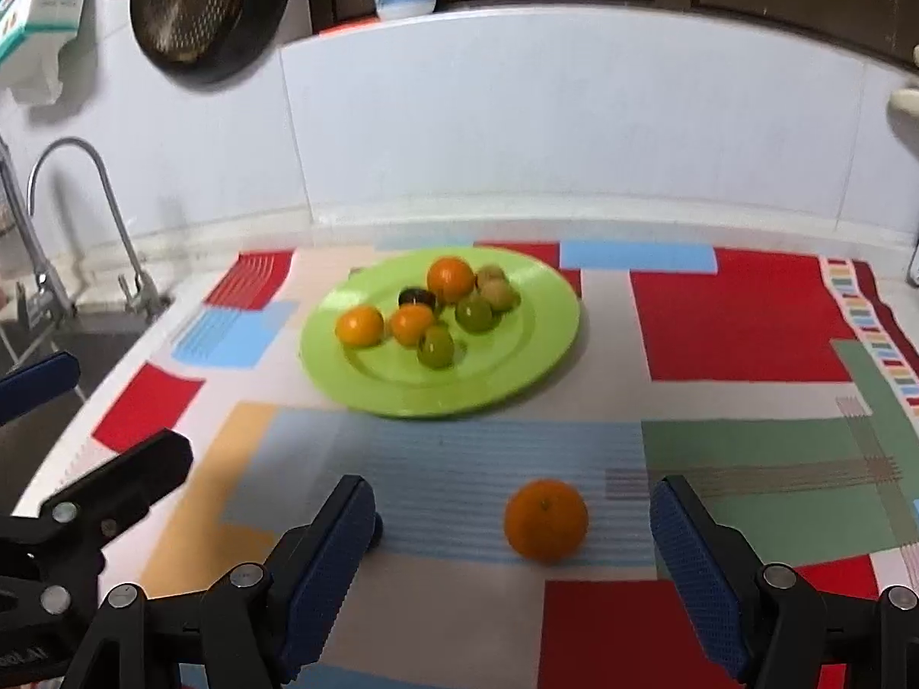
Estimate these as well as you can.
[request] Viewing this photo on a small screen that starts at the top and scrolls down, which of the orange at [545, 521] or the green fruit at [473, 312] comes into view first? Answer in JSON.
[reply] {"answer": "the green fruit"}
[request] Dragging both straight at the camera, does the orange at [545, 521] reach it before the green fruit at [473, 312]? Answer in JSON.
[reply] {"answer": "yes"}
